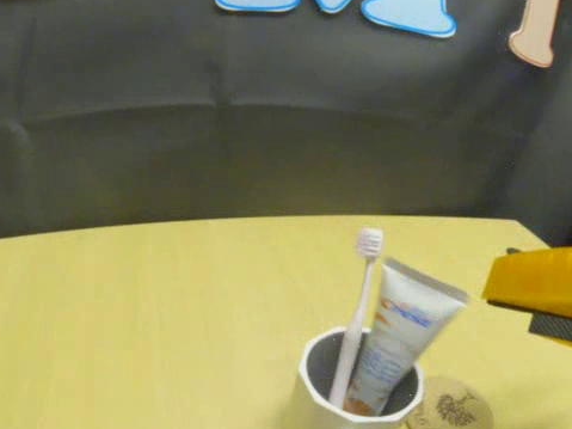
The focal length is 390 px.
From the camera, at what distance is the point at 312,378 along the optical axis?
0.253 metres

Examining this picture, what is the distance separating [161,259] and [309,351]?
0.328 m

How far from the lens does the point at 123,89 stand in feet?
1.744

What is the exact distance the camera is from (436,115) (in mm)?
671

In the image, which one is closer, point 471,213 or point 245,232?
point 245,232

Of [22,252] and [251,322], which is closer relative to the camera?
[251,322]

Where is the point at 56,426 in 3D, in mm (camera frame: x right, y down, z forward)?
(-205, 195, 237)

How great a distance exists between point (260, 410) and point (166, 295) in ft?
0.670

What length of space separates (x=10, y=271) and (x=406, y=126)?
0.709 m

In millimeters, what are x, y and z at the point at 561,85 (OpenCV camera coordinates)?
(634, -399, 677)

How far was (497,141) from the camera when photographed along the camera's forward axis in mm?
732

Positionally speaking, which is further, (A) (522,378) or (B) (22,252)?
(B) (22,252)

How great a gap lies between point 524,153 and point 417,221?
0.361 meters

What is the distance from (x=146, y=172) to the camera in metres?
0.606

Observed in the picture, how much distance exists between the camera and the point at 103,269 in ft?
1.526

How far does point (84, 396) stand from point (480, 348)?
0.452m

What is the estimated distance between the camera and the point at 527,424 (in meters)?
0.285

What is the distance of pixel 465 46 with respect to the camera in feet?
1.962

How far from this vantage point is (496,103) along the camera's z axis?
68.1 cm

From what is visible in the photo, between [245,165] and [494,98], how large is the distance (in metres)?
0.531

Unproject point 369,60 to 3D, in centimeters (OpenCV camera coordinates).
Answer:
(13.8, -30.7, 59.2)

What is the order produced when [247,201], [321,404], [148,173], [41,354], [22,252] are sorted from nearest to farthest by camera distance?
[321,404] < [41,354] < [22,252] < [148,173] < [247,201]

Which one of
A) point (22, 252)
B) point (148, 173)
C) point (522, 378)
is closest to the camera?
point (522, 378)
